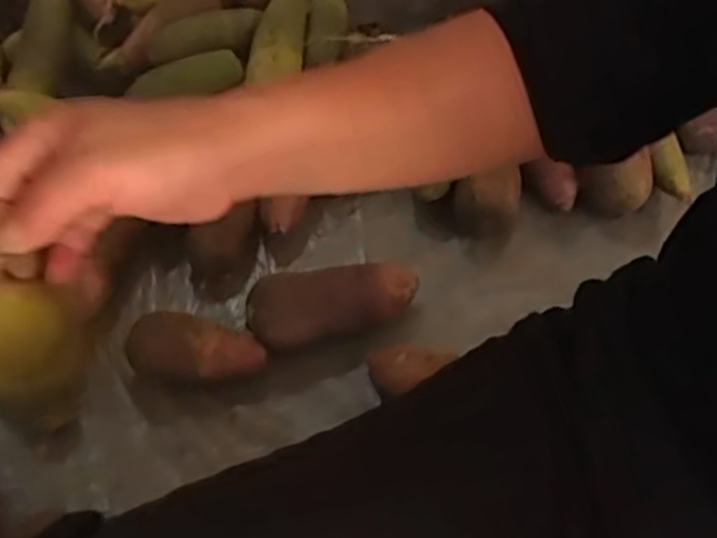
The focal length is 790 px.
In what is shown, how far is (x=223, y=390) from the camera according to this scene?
0.785 meters

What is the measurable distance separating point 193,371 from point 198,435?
0.202 ft

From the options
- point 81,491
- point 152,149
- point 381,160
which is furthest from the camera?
point 81,491

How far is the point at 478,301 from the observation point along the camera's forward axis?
2.823 feet

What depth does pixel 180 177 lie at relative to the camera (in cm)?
33.1

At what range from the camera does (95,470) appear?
2.352ft

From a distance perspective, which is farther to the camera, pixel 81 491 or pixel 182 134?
pixel 81 491

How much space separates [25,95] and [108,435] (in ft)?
1.185

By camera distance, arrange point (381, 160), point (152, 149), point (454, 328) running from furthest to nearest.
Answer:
point (454, 328) → point (381, 160) → point (152, 149)

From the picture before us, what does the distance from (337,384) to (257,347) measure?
92 millimetres

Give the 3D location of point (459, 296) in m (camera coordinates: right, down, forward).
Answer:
(0.109, 0.030, 0.859)

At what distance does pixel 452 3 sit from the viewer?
1166 millimetres

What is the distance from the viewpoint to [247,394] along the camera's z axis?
78.4 centimetres

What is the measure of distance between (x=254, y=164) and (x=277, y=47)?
58.2 cm

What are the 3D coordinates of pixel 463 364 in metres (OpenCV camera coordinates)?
(0.059, 0.053, 0.446)

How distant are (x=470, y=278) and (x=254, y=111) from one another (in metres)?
0.572

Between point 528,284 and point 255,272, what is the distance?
1.006 ft

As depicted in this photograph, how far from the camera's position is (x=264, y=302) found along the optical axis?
0.820 metres

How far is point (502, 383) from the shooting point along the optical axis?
406 millimetres

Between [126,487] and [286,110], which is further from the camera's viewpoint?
[126,487]

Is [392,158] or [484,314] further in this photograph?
[484,314]

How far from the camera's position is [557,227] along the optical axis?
3.118 feet

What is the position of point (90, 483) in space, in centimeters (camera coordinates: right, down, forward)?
(-24.3, 19.5, 70.6)
